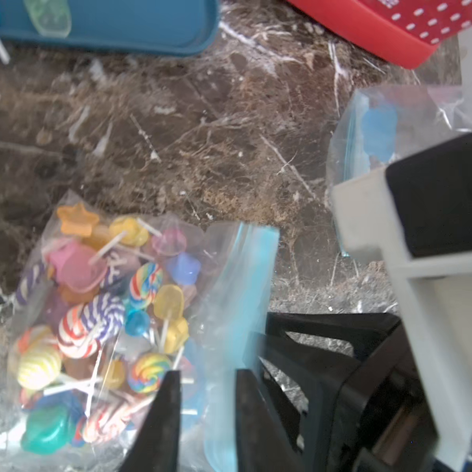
**Question:** Is it a move to the right to line the TCP up with the candies at pixel (x=94, y=322)? Return a boolean.
**Answer:** False

**Question:** What's the approach distance from the fingertips to the candies at pixel (x=94, y=322)? Roughly is fine.
**Answer:** Approx. 0.05 m.

